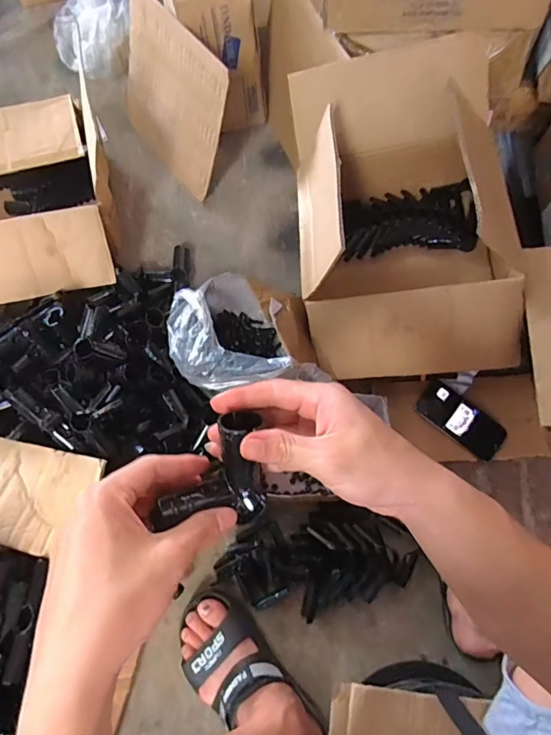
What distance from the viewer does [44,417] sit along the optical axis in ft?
2.143

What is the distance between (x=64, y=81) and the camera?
1.058m

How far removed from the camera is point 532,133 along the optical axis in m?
0.868

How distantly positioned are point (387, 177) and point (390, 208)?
0.054 meters

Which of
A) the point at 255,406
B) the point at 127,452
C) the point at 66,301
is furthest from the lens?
the point at 66,301

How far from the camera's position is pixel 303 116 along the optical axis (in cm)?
76.9

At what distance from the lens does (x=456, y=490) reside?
0.298 m

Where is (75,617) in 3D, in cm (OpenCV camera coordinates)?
(-10.0, 12.5, 22.6)

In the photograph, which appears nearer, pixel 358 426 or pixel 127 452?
pixel 358 426

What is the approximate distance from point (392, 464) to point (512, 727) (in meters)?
0.351

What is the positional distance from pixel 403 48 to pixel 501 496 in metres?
0.726

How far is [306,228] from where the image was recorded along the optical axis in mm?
730

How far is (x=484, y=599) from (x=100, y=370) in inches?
23.19

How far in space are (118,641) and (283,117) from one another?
987mm

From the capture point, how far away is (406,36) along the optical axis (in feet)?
2.363

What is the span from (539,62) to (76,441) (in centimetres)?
98.7

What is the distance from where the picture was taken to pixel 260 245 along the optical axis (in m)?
0.904

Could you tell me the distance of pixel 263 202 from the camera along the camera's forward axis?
37.28 inches

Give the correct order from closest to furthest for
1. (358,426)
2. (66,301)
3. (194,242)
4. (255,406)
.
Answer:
(358,426) < (255,406) < (66,301) < (194,242)

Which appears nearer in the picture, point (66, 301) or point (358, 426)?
point (358, 426)

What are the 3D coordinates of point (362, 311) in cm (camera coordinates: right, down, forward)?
(13.1, -8.4, 67.9)

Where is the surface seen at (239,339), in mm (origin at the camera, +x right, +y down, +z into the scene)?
(-63, -50, 791)

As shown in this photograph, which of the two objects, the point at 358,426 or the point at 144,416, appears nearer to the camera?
the point at 358,426
